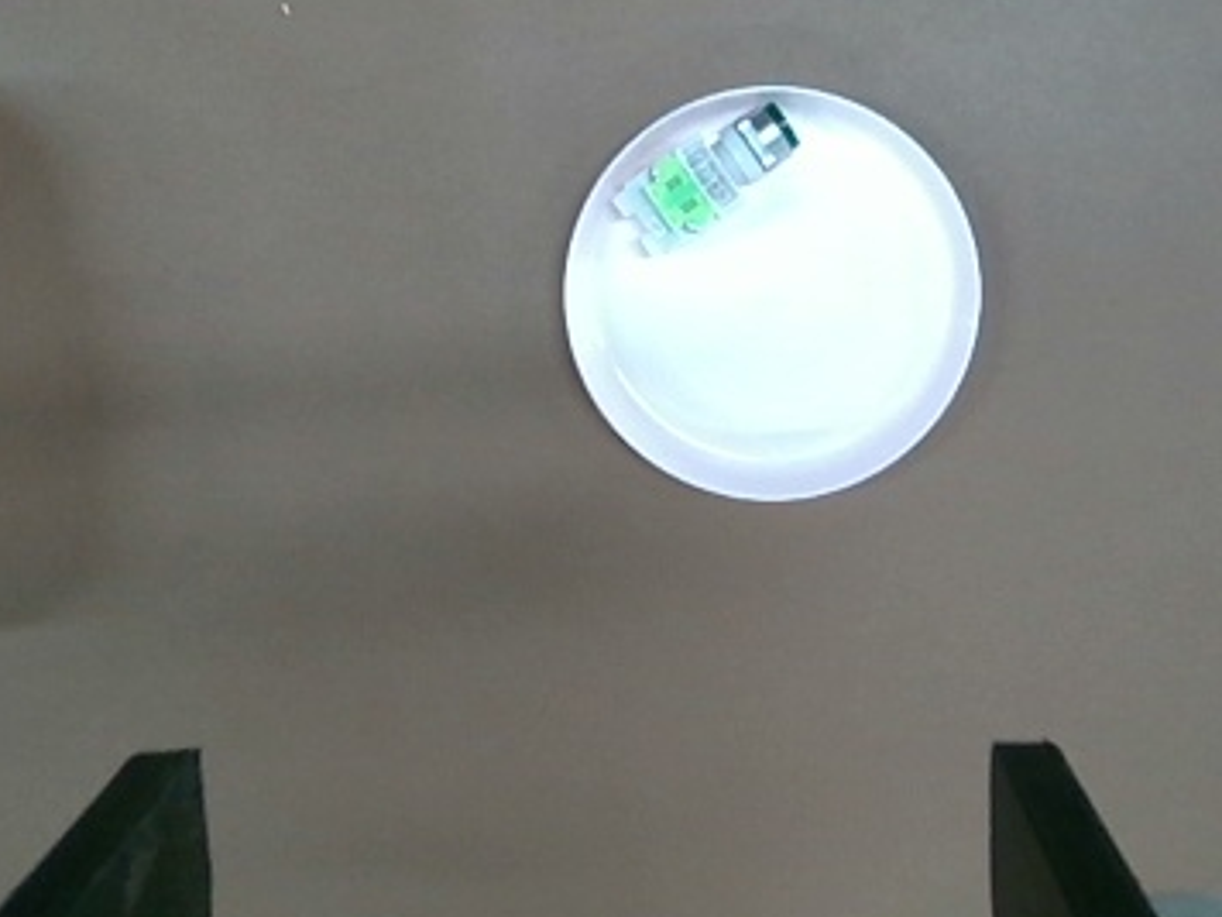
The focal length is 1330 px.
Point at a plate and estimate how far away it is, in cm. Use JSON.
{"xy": [784, 352], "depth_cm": 60.7}
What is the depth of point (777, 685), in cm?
62.2
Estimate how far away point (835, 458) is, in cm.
60.5
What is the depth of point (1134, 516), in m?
0.609
